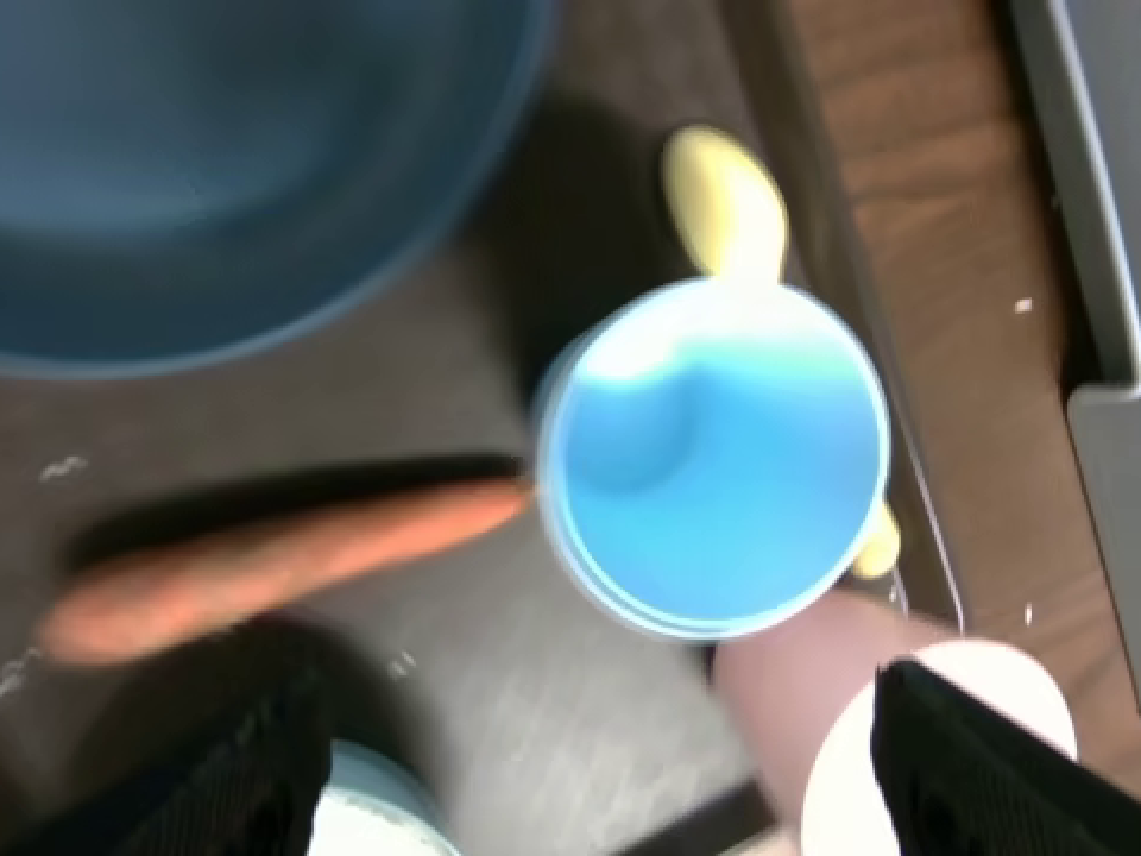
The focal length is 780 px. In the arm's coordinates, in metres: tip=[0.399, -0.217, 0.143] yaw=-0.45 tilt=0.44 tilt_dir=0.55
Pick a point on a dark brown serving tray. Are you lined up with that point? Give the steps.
Dark brown serving tray: pixel (547, 712)
Going straight down, the gripper lands at: (474, 503)
Error right in the picture: about 0.025 m
Error up in the picture: about -0.072 m
Picture right, in the arm's axes = (cos(yaw), sin(yaw)) = (cos(-0.45), sin(-0.45)) = (0.900, -0.435)
Picture up, in the arm's axes = (-sin(yaw), cos(yaw)) = (0.435, 0.900)
Move = error right * picture right + error up * picture up = 0.025 * (0.900, -0.435) + (-0.072) * (0.435, 0.900) = (-0.009, -0.076) m
New position = tip + move = (0.399, -0.217) + (-0.009, -0.076) = (0.390, -0.293) m
Distance to move = sqrt((-0.009)^2 + (-0.076)^2) = 0.077 m
Lined up (within 0.02 m)? 0.077 >= 0.02, so no
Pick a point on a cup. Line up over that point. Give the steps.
Cup: pixel (711, 452)
Going straight down, the gripper lands at: (474, 503)
Error right in the picture: about 0.064 m
Error up in the picture: about 0.017 m
Picture right, in the arm's axes = (cos(yaw), sin(yaw)) = (cos(-0.45), sin(-0.45)) = (0.900, -0.435)
Picture up, in the arm's axes = (-sin(yaw), cos(yaw)) = (0.435, 0.900)
Move = error right * picture right + error up * picture up = 0.064 * (0.900, -0.435) + 0.017 * (0.435, 0.900) = (0.065, -0.013) m
New position = tip + move = (0.399, -0.217) + (0.065, -0.013) = (0.464, -0.230) m
Distance to move = sqrt(0.065^2 + (-0.013)^2) = 0.066 m
Lined up already (within 0.02 m)? 0.066 >= 0.02, so no
